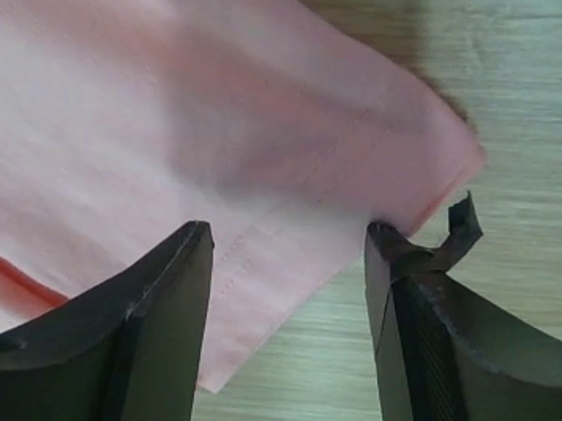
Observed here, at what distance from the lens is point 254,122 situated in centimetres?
15.2

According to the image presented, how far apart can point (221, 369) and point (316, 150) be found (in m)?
0.086

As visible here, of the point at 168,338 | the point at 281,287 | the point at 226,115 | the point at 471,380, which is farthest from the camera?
the point at 281,287

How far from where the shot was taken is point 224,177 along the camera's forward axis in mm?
163

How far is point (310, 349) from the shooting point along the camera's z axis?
205 mm

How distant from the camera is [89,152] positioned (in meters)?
0.167

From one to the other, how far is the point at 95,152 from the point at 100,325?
0.302 feet

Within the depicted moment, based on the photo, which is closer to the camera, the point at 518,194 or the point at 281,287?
the point at 518,194

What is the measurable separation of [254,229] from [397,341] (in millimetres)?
71

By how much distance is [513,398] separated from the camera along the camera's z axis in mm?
52

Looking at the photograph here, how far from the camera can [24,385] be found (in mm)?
52

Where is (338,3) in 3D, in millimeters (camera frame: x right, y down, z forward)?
(13, -46, 134)

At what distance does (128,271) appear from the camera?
0.108 metres

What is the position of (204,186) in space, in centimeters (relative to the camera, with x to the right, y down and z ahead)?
(-2.0, -0.6, 16.5)

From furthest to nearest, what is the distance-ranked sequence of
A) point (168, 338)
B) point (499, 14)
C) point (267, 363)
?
1. point (267, 363)
2. point (499, 14)
3. point (168, 338)

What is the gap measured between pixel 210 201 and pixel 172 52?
4.2 centimetres

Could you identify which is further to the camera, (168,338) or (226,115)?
(226,115)

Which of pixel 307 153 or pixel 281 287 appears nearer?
pixel 307 153

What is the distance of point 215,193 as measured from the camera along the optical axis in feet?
0.545

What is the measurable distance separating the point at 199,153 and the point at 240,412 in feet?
0.373

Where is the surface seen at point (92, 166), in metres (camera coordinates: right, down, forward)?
(-0.052, -0.012, 0.170)

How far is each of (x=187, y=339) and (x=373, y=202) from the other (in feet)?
0.206

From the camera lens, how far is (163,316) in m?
0.100
